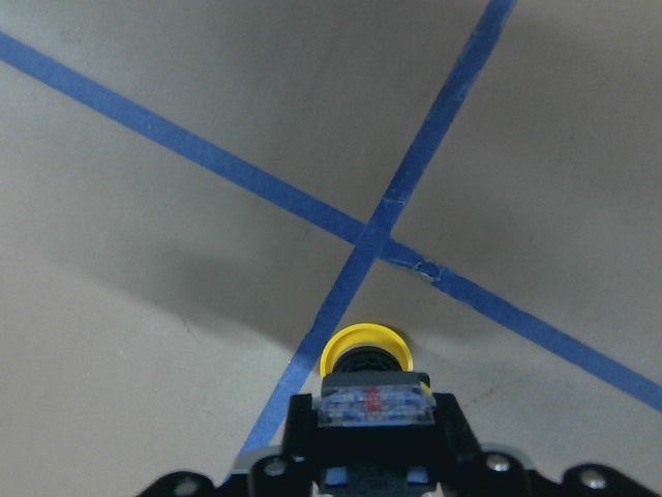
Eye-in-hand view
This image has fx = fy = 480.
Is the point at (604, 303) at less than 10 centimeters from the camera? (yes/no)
No
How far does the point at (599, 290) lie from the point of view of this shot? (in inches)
Roughly 8 inches
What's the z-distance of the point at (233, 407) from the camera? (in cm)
Roughly 21 centimeters
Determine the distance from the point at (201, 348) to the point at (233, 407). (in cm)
Roughly 3 centimeters
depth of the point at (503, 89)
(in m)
Roughly 0.19 meters
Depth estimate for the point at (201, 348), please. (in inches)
Roughly 8 inches
